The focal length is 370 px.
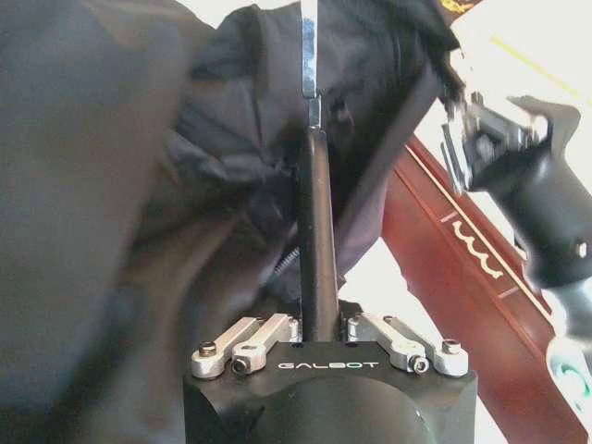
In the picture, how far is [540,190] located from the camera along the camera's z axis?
22.6 centimetres

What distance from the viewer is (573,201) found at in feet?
0.72
